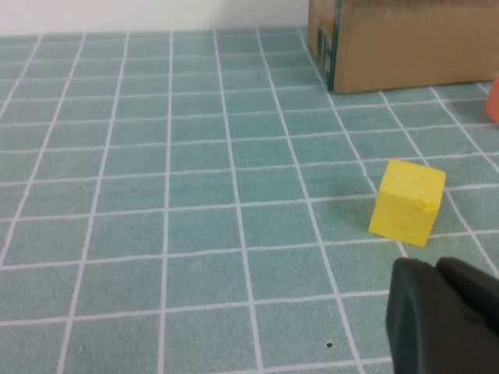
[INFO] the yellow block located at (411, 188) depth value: 28cm
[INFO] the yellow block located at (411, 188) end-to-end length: 5cm
